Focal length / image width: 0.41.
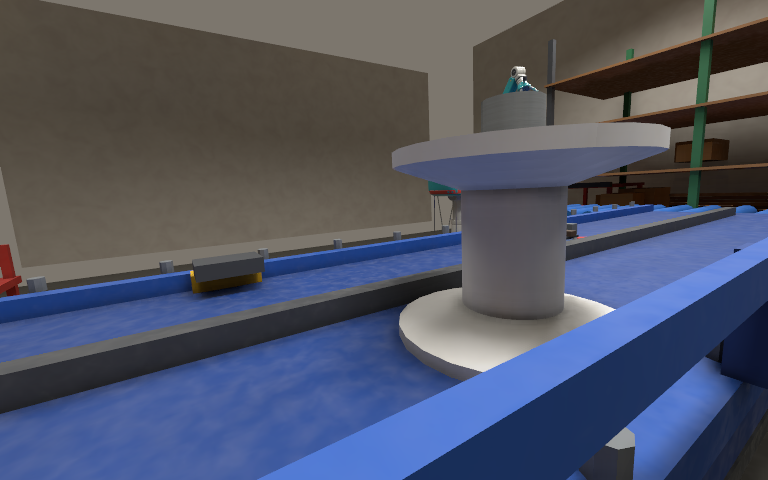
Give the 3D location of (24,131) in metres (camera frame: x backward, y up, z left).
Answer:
(-6.326, 2.062, 6.832)

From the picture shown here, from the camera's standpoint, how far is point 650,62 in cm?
426.4

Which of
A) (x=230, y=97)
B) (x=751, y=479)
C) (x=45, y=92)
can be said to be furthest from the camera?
(x=230, y=97)

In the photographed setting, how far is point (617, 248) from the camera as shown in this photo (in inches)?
59.13

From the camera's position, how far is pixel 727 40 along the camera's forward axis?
12.073ft

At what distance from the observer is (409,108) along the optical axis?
10.953m

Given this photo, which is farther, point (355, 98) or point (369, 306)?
point (355, 98)

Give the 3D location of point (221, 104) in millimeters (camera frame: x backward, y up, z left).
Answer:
(-8039, 3272, 3924)

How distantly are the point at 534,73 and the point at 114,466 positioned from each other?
9406 mm

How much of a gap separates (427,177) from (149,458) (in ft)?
1.906

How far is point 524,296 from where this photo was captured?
1.986 ft

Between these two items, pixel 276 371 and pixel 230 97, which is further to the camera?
pixel 230 97

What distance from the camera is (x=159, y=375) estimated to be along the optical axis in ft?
1.948

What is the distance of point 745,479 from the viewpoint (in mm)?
1274

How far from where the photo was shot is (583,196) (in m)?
6.702

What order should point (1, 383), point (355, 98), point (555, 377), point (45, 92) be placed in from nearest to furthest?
1. point (555, 377)
2. point (1, 383)
3. point (45, 92)
4. point (355, 98)

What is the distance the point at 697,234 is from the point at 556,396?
2.303 meters

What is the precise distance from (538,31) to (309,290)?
9084mm

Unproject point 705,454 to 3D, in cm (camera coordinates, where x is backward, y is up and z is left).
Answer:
(-33.9, -21.8, -32.7)

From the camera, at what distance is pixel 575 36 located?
23.009ft

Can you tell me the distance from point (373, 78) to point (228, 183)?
533.0cm

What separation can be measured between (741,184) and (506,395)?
25.036ft

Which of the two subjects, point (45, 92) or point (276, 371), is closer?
point (276, 371)
